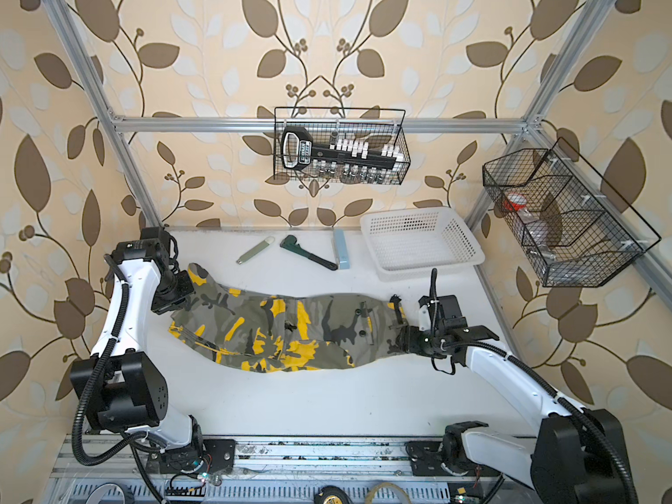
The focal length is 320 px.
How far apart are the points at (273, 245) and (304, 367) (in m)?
0.473
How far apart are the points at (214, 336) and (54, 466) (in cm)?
45.2
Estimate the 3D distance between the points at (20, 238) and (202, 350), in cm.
46.1
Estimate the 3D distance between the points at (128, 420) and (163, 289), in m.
0.273
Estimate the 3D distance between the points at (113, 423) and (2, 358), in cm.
33.8
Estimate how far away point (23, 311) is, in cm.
66.1
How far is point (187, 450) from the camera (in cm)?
65.0
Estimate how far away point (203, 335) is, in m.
0.846
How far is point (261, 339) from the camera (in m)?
0.920
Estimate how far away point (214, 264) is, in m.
1.251
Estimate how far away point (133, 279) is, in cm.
52.6
